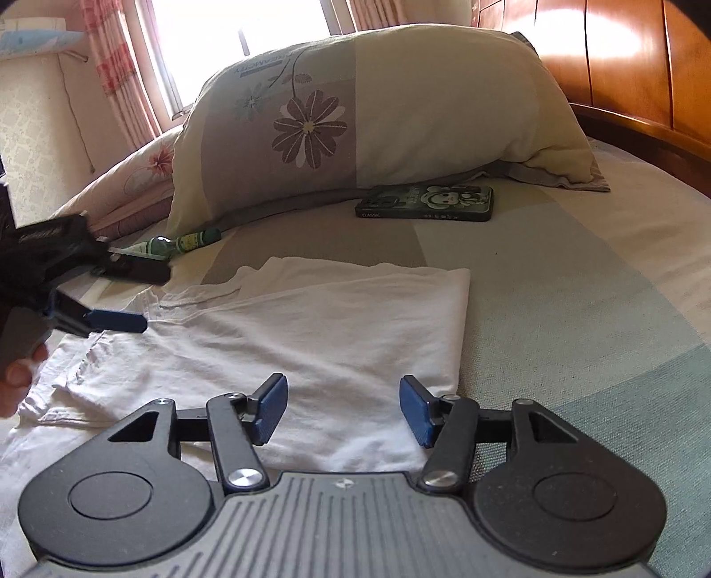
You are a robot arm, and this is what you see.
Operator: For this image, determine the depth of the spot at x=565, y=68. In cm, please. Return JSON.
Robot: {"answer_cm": 52.5}
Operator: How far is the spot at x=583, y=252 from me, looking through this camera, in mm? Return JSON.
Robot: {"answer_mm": 226}
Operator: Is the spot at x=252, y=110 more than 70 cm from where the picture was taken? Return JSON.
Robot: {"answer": false}
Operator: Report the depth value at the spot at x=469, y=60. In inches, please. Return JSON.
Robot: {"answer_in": 13.0}
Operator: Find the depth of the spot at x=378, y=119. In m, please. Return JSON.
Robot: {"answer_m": 0.368}
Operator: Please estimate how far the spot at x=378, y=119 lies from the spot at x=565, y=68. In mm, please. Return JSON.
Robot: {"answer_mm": 649}
